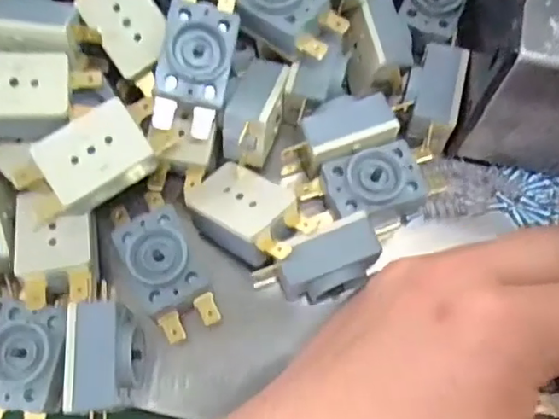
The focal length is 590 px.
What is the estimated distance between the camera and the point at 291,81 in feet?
0.79

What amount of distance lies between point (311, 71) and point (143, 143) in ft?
0.25

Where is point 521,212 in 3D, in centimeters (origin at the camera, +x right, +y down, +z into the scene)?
(10.1, 0.1, 24.7)

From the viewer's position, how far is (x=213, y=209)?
0.723 feet

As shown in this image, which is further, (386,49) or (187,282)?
(386,49)

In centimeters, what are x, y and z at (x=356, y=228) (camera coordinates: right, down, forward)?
(2.8, 0.7, 21.6)

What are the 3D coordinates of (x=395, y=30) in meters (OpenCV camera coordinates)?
(0.049, -0.076, 0.250)

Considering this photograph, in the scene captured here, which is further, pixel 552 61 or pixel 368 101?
pixel 368 101

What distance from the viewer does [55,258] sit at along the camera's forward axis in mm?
213

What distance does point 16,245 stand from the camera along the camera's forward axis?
21.3cm

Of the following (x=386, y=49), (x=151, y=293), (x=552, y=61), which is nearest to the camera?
(x=552, y=61)

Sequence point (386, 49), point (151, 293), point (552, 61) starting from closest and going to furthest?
point (552, 61)
point (151, 293)
point (386, 49)

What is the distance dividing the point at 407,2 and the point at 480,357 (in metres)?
0.17

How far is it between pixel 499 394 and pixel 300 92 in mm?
137

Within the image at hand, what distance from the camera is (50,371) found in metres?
0.21

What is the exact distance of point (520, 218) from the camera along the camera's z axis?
246 mm

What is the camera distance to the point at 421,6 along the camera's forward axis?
0.857ft

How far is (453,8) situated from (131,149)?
15.5 cm

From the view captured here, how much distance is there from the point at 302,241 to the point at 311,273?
0.040ft

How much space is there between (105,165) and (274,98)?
0.227 feet

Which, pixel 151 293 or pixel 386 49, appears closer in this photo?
pixel 151 293

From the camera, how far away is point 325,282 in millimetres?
215

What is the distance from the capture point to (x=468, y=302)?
6.27 inches
